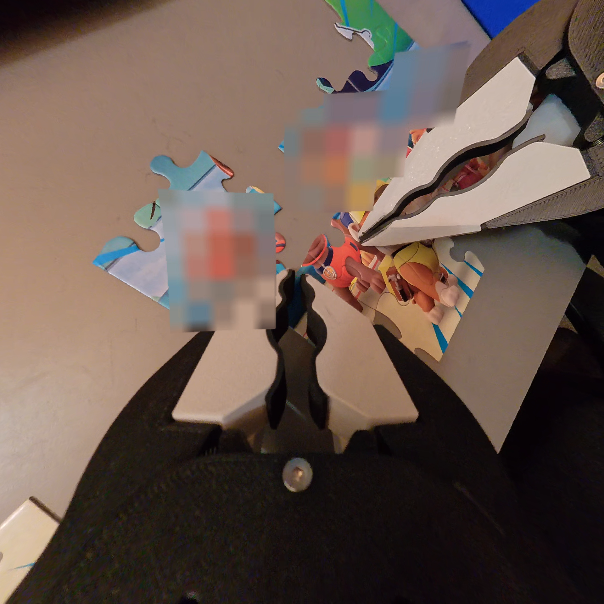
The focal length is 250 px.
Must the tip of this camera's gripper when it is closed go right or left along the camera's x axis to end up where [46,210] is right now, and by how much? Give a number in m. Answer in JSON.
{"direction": "left", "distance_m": 0.126}

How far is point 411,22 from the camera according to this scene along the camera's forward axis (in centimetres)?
22.4

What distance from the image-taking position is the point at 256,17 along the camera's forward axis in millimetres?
178

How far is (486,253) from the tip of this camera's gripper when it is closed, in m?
0.16

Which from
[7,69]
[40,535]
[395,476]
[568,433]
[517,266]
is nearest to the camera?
[395,476]

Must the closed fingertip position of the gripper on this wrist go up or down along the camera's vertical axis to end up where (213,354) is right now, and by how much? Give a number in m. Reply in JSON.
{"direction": "down", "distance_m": 0.032}

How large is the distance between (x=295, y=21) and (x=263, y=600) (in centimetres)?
29.4

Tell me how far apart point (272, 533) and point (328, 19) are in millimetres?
302

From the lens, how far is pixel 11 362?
4.41 inches

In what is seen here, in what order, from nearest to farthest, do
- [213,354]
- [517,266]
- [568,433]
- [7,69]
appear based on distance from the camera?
[213,354], [7,69], [568,433], [517,266]

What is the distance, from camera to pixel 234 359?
0.08 m

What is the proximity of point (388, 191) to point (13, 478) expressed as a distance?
0.22 m

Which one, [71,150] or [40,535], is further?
[71,150]

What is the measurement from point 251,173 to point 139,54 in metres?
0.09

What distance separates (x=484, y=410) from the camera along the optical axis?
0.588ft

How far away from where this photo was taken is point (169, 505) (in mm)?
46

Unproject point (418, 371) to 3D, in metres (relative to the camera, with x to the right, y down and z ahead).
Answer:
(0.036, 0.021, 0.077)

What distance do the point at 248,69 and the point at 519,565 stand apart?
9.72 inches

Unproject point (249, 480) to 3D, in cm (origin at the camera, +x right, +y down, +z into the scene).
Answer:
(-1.0, 3.5, 4.9)

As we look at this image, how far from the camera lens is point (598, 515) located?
14.5 cm

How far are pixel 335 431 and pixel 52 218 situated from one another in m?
0.16

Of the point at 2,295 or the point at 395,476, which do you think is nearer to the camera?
the point at 395,476

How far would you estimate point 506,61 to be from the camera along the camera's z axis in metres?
0.11

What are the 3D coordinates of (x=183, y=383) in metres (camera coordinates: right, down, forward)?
(-0.034, 0.023, 0.073)

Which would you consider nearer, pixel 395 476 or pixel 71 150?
pixel 395 476

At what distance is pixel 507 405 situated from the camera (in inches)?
7.30

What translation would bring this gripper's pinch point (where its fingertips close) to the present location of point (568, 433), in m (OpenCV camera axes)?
(0.191, 0.108, 0.029)
